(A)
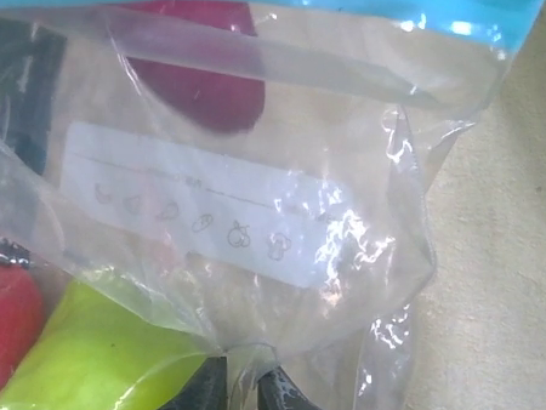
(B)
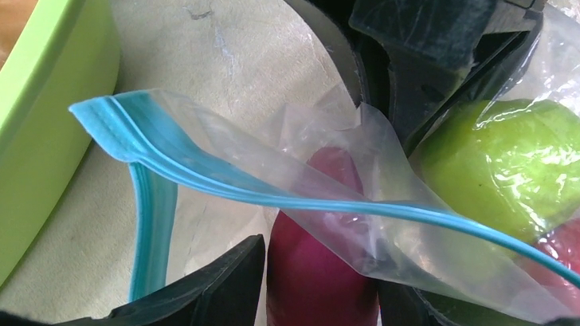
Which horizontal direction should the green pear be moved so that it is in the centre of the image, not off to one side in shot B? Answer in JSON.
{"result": "left"}

